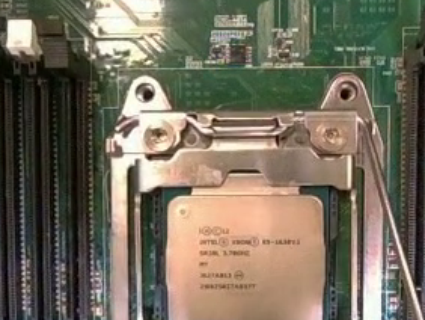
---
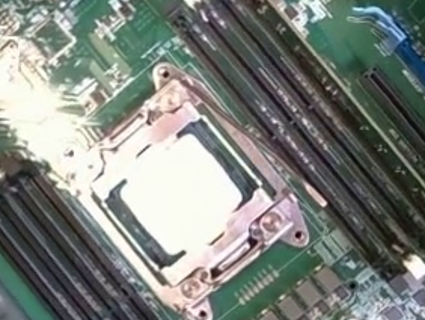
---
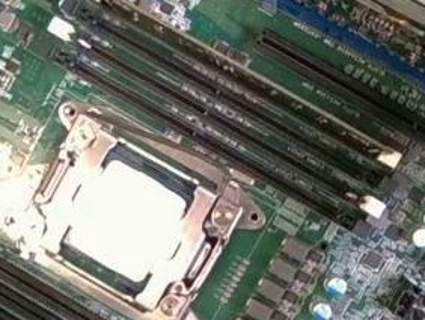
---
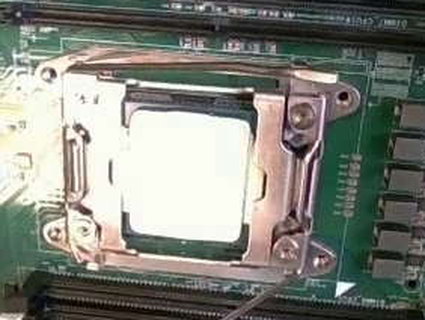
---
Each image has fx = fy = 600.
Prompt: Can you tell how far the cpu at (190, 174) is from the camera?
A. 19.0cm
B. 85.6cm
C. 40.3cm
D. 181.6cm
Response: A

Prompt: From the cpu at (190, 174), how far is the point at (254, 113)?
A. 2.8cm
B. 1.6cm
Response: A

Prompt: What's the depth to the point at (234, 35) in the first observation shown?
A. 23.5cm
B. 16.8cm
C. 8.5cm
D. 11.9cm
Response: B

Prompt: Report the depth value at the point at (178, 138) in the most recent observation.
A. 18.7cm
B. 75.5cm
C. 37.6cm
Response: A

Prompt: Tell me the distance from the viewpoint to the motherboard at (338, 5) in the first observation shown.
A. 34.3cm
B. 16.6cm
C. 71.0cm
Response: B

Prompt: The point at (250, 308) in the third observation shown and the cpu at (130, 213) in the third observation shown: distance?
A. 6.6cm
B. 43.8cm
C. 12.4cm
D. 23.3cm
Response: A

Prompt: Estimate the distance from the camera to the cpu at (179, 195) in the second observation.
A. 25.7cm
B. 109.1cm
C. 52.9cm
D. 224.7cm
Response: A

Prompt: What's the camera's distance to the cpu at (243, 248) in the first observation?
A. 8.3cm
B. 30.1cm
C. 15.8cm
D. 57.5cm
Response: C

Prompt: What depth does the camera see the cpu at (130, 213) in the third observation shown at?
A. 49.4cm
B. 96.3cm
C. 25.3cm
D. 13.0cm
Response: C

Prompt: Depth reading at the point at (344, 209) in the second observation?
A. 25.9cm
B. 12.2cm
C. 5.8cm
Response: A

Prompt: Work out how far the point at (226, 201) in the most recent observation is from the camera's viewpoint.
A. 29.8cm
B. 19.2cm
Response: B

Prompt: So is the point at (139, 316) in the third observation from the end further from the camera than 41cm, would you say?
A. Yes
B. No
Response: B

